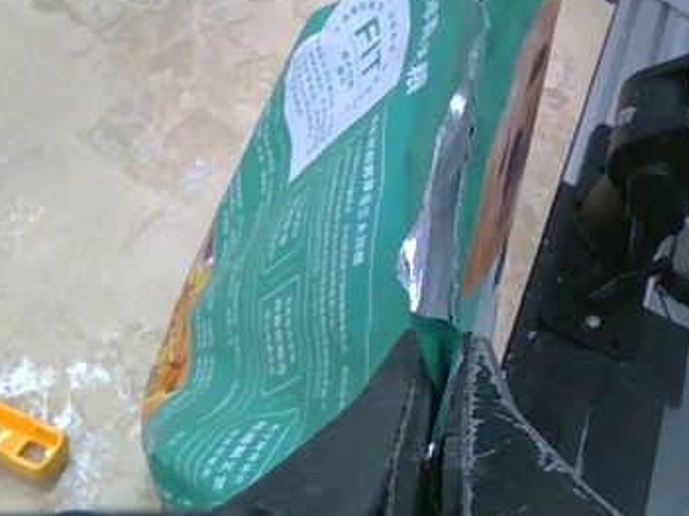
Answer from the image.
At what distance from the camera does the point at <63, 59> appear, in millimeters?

576 mm

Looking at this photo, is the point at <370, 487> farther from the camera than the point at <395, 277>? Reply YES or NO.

NO

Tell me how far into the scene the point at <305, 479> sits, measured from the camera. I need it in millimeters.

89 mm

